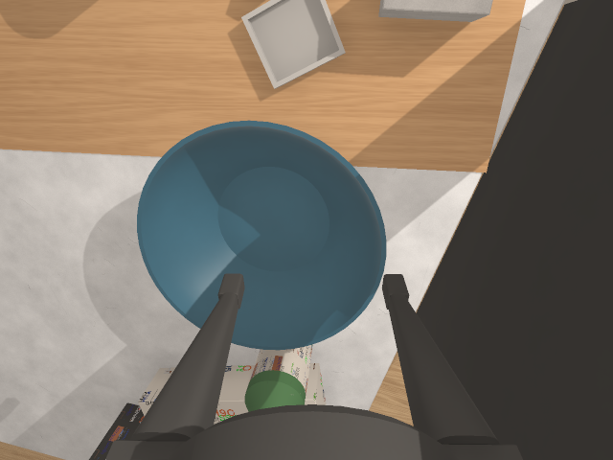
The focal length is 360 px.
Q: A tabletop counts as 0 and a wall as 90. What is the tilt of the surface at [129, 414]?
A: 90°
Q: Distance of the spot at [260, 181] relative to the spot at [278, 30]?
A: 14.4cm
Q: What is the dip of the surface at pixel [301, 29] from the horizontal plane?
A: 0°
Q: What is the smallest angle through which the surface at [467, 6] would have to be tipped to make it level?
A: 0°
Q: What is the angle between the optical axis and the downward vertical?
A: 25°
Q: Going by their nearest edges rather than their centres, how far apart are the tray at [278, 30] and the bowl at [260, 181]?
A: 4.7cm
